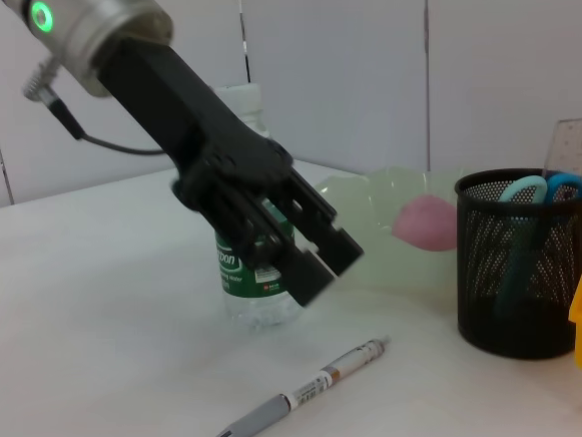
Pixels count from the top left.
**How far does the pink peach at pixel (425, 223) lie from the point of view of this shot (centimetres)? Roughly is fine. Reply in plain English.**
The distance from the camera to the pink peach at pixel (425, 223) is 53 cm.

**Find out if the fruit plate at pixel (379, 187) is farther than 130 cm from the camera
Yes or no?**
No

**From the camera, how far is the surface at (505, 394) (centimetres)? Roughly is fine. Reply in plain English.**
The surface at (505, 394) lies at roughly 36 cm from the camera.

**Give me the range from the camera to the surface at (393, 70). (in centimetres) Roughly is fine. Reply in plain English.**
The depth of the surface at (393, 70) is 74 cm.

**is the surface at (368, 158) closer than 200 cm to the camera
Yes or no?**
Yes

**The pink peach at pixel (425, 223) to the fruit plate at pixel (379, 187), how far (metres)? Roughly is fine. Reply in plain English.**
The direct distance between the pink peach at pixel (425, 223) and the fruit plate at pixel (379, 187) works out to 0.10 m.

